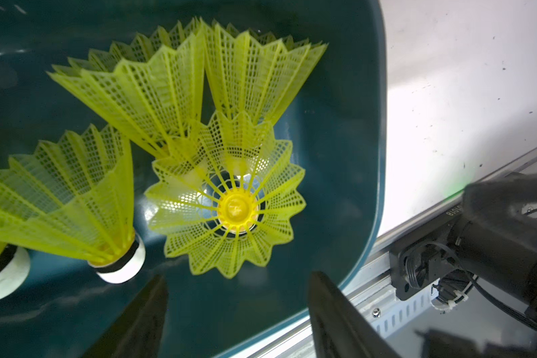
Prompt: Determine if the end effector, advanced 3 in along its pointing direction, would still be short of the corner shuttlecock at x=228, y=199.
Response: no

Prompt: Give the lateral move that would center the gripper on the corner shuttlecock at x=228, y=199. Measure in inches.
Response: left 0.3 in

